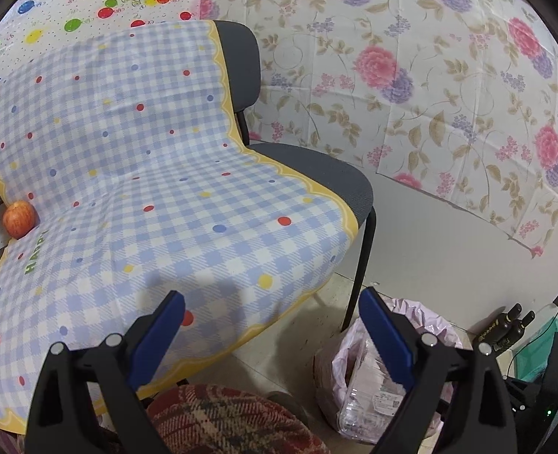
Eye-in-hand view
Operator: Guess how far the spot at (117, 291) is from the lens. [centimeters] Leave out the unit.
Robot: 16.2
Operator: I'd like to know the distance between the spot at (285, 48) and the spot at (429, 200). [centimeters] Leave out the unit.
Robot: 57.2
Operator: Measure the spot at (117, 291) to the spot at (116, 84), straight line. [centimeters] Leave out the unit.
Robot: 40.8
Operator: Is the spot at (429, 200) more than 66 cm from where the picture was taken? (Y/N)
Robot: N
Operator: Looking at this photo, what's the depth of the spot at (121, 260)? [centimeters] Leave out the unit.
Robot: 18.7
